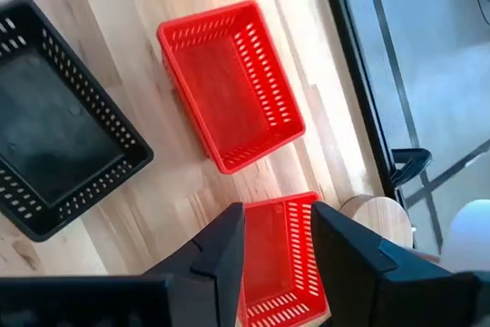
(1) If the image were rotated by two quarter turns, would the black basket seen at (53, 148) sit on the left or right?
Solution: Right.
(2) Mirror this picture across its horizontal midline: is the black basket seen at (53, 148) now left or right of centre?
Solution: Left.
